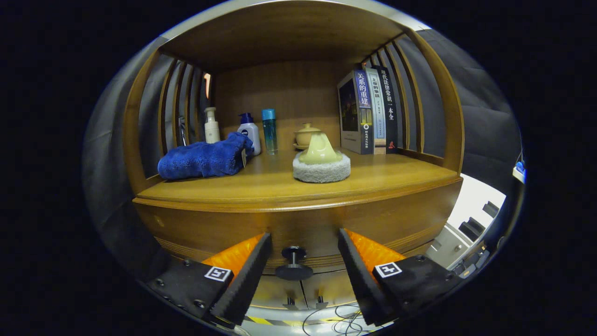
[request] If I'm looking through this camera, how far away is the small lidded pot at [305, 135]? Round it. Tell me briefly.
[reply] From the lens, the small lidded pot at [305, 135] is about 0.43 m away.
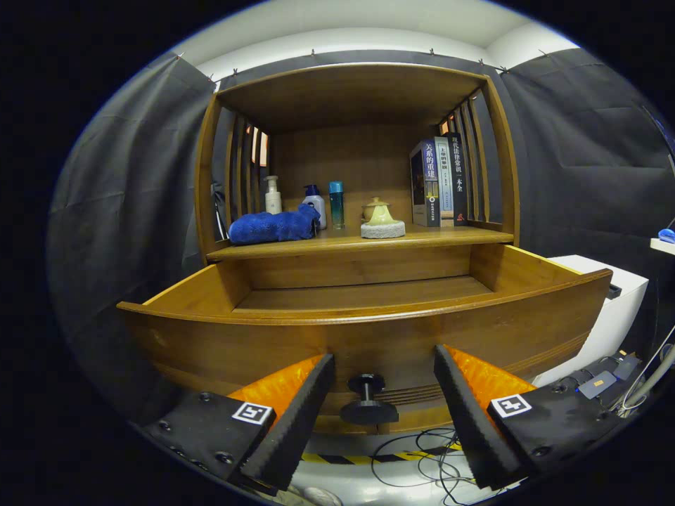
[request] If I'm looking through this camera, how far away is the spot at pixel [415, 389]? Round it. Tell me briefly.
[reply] From the lens, the spot at pixel [415, 389] is about 0.14 m away.
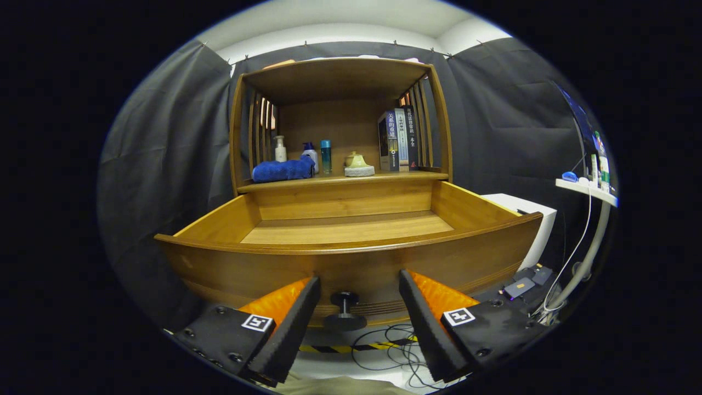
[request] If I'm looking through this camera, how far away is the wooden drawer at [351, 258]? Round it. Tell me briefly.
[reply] From the lens, the wooden drawer at [351, 258] is about 0.13 m away.
